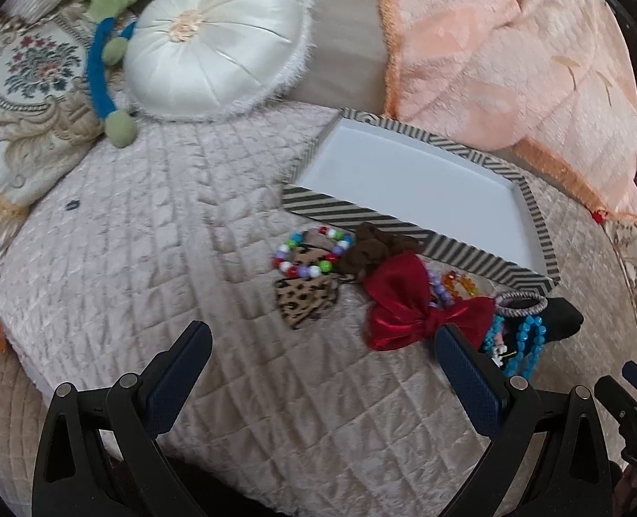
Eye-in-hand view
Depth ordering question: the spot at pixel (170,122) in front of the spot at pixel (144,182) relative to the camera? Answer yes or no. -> No
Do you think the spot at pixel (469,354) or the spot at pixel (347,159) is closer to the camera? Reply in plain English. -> The nearer to the camera, of the spot at pixel (469,354) and the spot at pixel (347,159), is the spot at pixel (469,354).
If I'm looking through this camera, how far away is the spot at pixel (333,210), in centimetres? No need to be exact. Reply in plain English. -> The camera sees the spot at pixel (333,210) at a depth of 25 cm.
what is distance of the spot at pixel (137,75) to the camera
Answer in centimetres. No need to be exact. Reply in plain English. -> The z-distance from the camera to the spot at pixel (137,75) is 33 cm.
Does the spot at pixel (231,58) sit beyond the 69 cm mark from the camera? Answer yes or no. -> No
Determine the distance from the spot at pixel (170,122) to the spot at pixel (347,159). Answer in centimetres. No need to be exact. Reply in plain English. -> The distance from the spot at pixel (170,122) to the spot at pixel (347,159) is 33 cm.
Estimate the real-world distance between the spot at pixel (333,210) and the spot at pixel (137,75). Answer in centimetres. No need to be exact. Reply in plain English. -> The direct distance between the spot at pixel (333,210) and the spot at pixel (137,75) works out to 47 cm.
